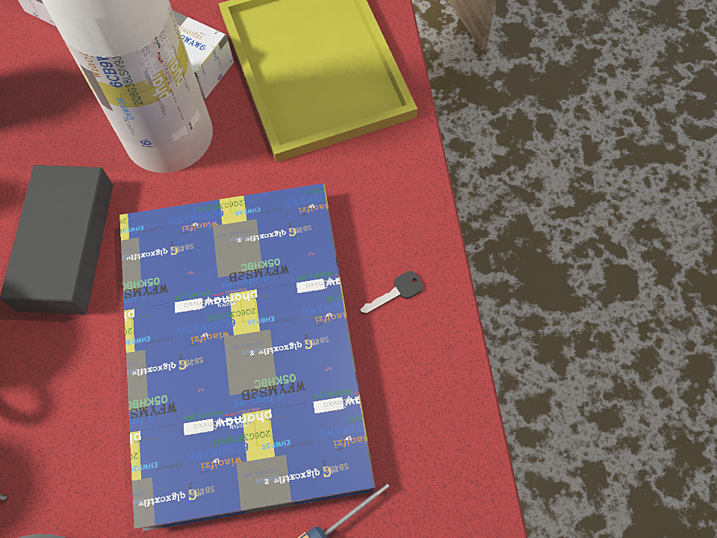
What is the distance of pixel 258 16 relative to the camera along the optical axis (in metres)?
0.707

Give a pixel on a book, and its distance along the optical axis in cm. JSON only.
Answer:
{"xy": [238, 359], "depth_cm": 56.0}

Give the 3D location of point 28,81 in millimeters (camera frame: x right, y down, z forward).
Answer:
(-293, -166, 688)

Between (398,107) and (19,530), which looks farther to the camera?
(398,107)

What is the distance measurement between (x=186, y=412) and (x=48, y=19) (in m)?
0.399

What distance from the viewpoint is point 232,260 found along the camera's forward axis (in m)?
0.591

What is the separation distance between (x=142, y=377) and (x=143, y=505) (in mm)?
89

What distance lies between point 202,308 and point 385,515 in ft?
0.655

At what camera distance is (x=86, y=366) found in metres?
0.583

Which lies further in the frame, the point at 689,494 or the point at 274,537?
the point at 689,494

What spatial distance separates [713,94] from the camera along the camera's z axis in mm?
1697

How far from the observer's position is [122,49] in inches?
19.92

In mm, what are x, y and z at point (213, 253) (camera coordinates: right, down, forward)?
(-111, -12, 594)

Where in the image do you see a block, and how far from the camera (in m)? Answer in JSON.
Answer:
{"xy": [57, 240], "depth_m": 0.591}

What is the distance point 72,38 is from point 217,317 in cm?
21.4

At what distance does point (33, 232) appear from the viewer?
59.4 cm

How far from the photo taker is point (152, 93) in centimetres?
55.4

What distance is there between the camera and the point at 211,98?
676 millimetres
